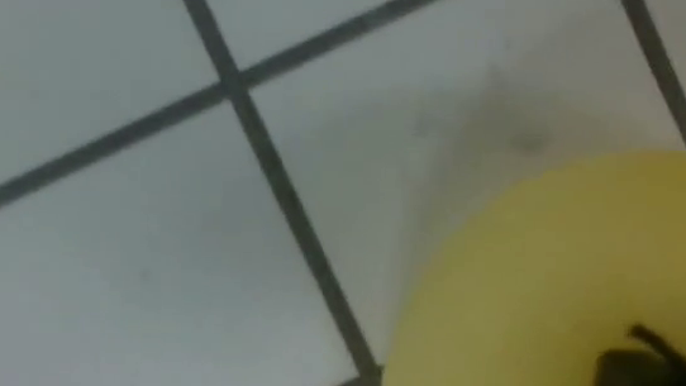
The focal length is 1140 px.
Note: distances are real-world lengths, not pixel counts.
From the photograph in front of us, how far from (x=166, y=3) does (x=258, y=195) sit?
25 millimetres

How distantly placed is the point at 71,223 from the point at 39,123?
13mm

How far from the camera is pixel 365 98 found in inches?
5.39

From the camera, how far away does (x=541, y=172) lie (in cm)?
14.0

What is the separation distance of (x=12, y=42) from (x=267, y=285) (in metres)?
0.042

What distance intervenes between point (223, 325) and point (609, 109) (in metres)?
0.054

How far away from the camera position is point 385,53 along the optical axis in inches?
5.38

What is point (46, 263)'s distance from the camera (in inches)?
5.32

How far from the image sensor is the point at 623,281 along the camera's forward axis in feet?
0.384

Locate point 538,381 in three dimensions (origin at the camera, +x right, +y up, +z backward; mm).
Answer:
(20, -19, -119)

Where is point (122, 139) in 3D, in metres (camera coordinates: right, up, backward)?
(-0.026, 0.006, -0.135)

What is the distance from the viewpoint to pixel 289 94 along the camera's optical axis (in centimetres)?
13.6

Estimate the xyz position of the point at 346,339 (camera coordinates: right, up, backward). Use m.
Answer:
(0.000, -0.018, -0.140)

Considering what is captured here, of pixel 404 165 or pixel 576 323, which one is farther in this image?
pixel 404 165

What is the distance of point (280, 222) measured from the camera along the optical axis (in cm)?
13.8

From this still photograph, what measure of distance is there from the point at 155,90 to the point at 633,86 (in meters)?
0.058

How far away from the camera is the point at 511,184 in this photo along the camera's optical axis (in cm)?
14.0

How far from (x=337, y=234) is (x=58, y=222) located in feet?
0.110

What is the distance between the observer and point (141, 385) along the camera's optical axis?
5.44 inches
